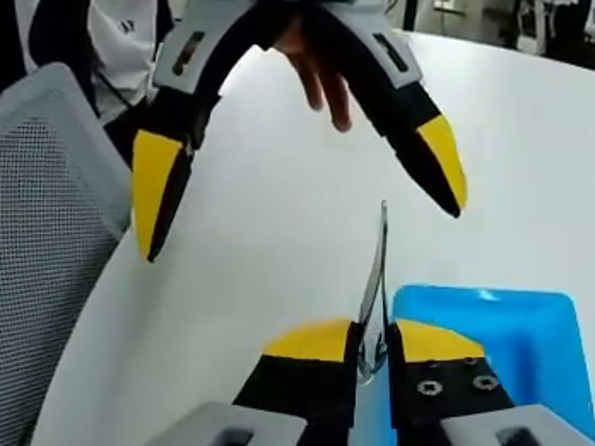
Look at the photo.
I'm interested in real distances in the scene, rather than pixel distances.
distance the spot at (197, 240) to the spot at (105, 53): 24.1 inches
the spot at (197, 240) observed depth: 12.1 inches
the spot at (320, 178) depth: 14.0 inches
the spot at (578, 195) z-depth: 12.5 inches
